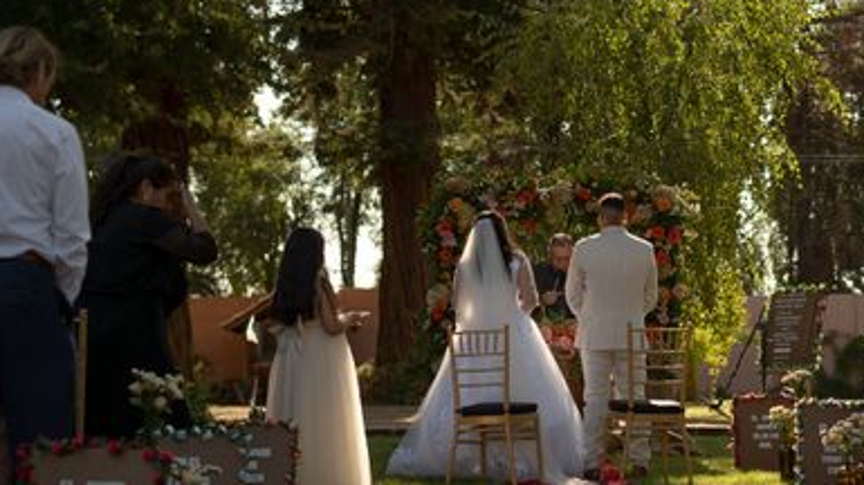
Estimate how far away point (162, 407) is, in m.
6.83
